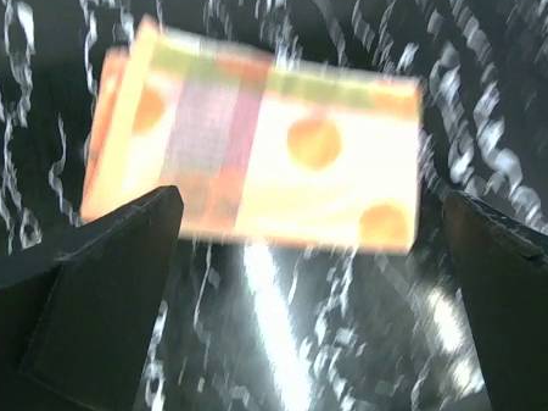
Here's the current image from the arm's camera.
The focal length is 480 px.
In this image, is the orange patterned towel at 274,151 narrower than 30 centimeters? Yes.
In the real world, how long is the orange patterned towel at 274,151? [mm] It's about 249 millimeters long.
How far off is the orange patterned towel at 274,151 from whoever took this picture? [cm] Around 35.8 centimeters.
